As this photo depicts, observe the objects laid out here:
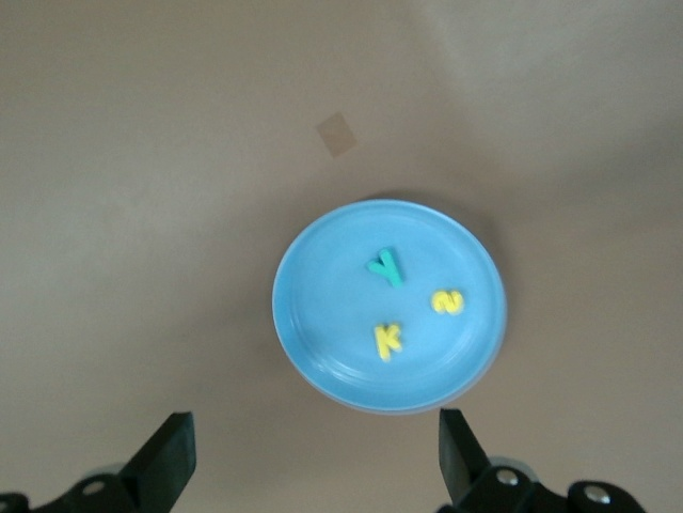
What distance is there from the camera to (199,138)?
352mm

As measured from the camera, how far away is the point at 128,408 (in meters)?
0.46

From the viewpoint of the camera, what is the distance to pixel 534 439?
40.3cm

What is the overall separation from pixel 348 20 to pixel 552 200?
0.693 ft

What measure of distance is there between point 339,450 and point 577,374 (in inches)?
9.74

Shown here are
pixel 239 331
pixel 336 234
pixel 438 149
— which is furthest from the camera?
pixel 239 331

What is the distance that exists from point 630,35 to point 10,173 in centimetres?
53.0

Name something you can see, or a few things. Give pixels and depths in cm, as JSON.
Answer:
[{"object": "blue plate", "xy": [326, 322], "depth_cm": 38.4}]

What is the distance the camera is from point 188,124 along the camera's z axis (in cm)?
34.9

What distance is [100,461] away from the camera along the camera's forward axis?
19.30 inches

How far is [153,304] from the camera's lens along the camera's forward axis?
411 millimetres

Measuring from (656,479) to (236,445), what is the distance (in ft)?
1.40

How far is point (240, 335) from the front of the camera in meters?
0.41

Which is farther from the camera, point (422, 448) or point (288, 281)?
point (422, 448)

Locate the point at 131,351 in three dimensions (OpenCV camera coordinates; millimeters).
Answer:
(-224, 95, 433)

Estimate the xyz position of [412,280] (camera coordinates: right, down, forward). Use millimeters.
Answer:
(59, 17, 362)

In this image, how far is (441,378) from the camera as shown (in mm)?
380

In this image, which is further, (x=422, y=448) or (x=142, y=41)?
(x=422, y=448)
